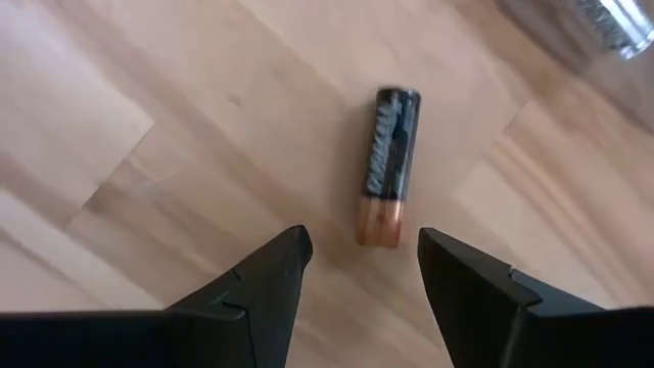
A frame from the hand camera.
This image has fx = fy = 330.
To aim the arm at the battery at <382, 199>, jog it 0.2 inches right and 0.7 inches up.
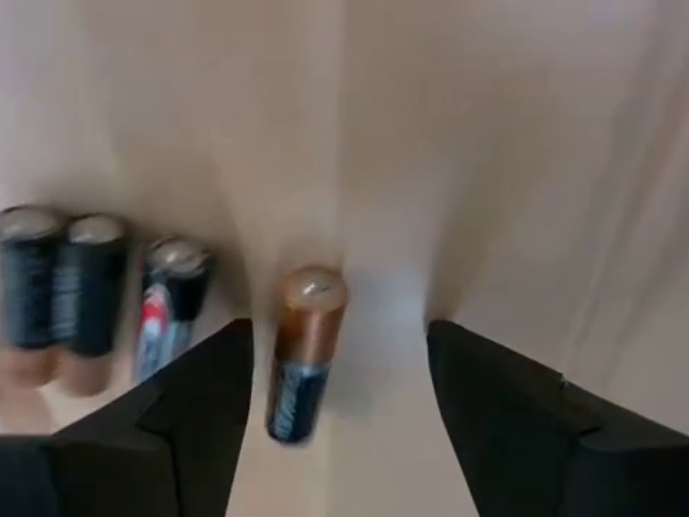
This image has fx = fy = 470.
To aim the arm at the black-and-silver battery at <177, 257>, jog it 1.4 inches left and 0.9 inches up.
